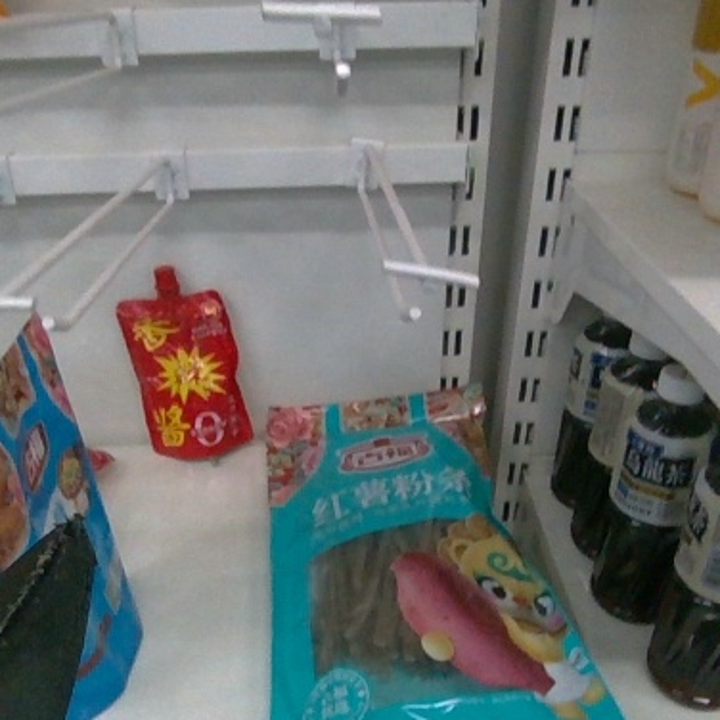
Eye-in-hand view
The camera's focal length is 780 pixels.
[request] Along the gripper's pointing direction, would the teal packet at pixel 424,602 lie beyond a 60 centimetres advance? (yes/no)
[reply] no
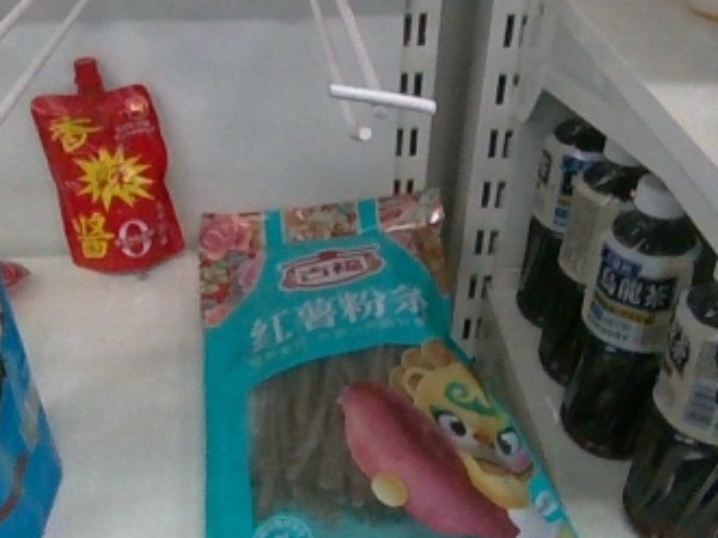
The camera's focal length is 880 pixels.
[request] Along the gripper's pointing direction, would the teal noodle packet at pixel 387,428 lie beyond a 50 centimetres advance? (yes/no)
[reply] no
